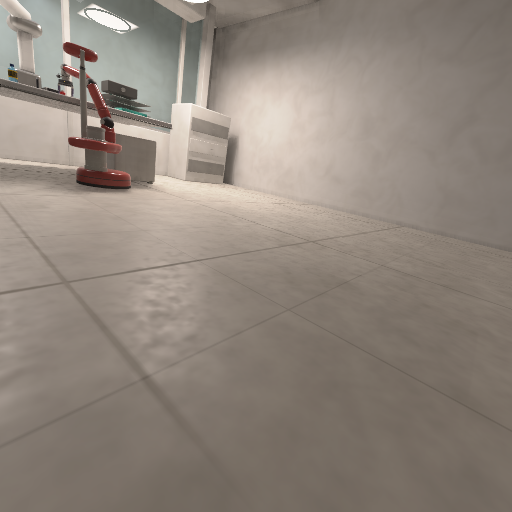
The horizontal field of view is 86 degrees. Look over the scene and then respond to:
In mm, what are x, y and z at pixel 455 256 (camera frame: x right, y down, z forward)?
(1718, 4, 2338)

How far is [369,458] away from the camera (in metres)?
0.46

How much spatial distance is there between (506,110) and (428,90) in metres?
0.89

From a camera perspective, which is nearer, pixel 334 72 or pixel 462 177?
pixel 462 177

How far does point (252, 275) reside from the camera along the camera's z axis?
115.0 cm

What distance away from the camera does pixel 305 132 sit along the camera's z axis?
4.71 meters

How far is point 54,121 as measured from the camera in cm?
390.8

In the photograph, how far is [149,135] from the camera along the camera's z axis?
494.8 centimetres

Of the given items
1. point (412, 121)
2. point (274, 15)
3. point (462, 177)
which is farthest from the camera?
point (274, 15)

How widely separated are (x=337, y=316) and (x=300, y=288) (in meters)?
0.22

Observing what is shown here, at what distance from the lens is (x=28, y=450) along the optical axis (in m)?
0.38

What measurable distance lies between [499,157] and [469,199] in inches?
20.55

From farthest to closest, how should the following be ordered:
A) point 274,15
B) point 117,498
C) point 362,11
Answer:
point 274,15 > point 362,11 > point 117,498

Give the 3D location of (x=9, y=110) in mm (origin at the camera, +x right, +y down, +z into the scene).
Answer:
(-3215, -1898, 3541)

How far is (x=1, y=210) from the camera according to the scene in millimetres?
1432

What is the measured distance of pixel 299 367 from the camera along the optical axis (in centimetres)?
64.5

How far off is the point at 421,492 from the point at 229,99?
6.55 metres

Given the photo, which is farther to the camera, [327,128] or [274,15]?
[274,15]

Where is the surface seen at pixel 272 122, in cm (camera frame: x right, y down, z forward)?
(31.2, -252.2, 512.9)

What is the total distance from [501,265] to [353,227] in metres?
1.27

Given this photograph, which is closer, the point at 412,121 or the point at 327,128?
the point at 412,121

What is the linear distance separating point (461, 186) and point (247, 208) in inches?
107.08

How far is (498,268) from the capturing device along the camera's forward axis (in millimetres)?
2155
